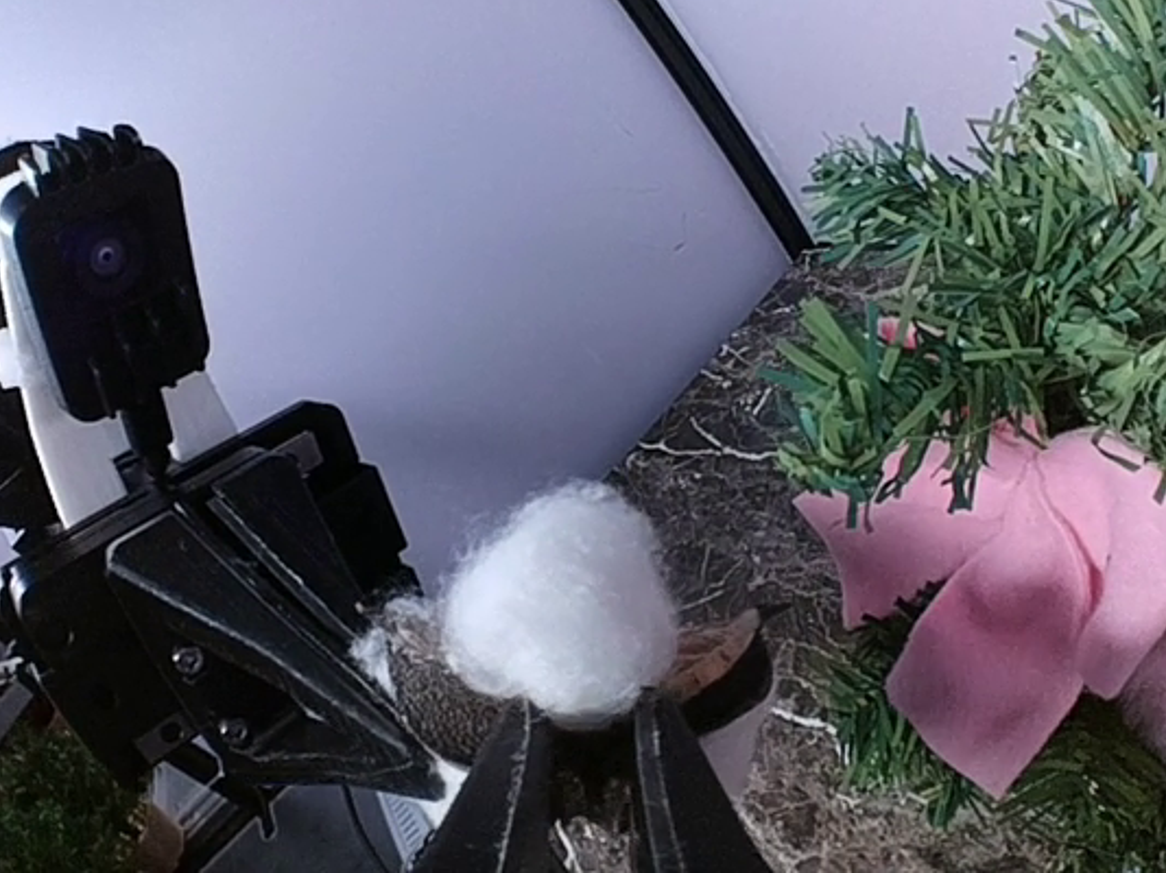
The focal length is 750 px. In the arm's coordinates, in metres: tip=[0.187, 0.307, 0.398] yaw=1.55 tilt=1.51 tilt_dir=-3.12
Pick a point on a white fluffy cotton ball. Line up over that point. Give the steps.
White fluffy cotton ball: pixel (560, 610)
Spot straight below the gripper: (590, 730)
Error right in the picture ≈ 0.007 m (measured in the arm's xy plane; from this camera angle, the point appears left of the landing spot)
Error up in the picture ≈ 0.009 m
Picture right, in the arm's axes = (cos(yaw), sin(yaw)) = (cos(1.55), sin(1.55)) = (0.021, 1.000)
Picture up, in the arm's axes = (-sin(yaw), cos(yaw)) = (-1.000, 0.021)
Move = error right × picture right + error up × picture up = 0.007 × (0.021, 1.000) + 0.009 × (-1.000, 0.021) = (-0.009, 0.007) m
Goal = tip + move = (0.187, 0.307) + (-0.009, 0.007) = (0.178, 0.314) m
Length of the move = √((-0.009)² + 0.007²) = 0.011 m
Lined up already (within 0.02 m)? 0.011 < 0.02, so yes
